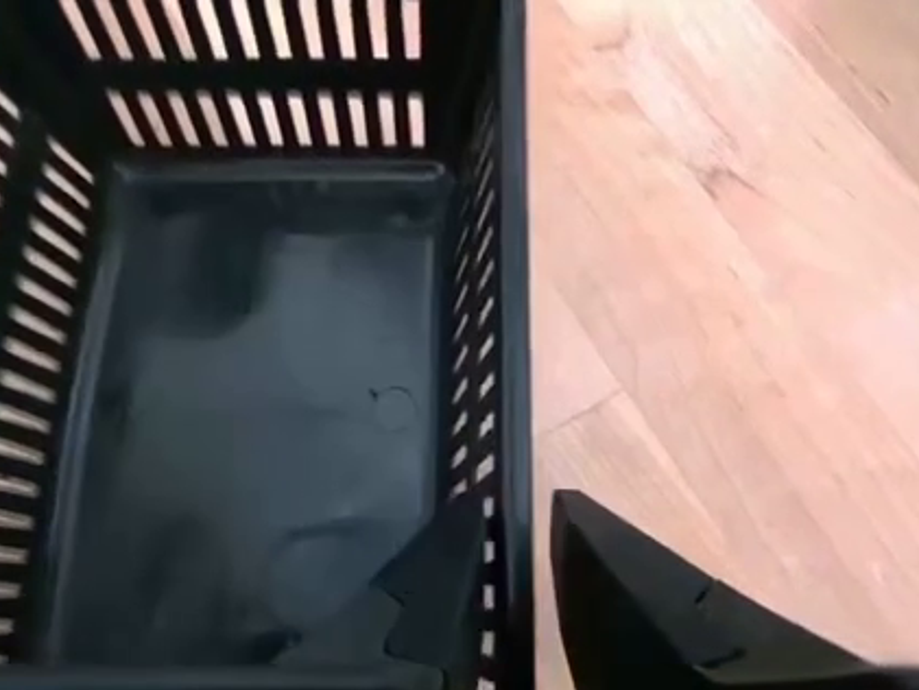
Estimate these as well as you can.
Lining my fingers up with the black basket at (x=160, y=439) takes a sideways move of 73 millimeters left.
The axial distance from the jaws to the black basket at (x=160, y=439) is 46 millimeters.
